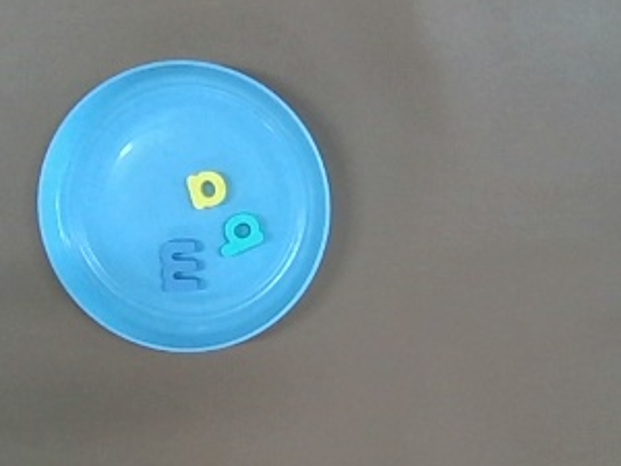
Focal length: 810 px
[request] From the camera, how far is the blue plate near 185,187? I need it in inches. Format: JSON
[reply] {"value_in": 22}
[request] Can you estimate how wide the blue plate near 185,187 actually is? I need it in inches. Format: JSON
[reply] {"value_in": 8}
